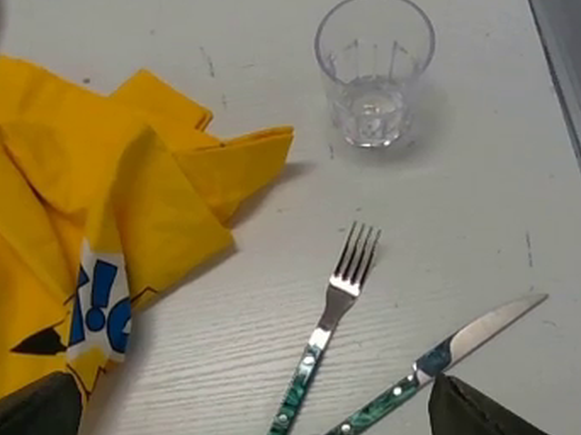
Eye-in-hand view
Tell me whether the green-handled knife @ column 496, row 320 sits left of the fingers.

No.

The gripper must shift which way to line up with the yellow cloth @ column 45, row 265, left or right?

Left, that's it.

how far left or right do the fingers have to go to be in line with the fork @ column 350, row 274

Close to 58 mm right.

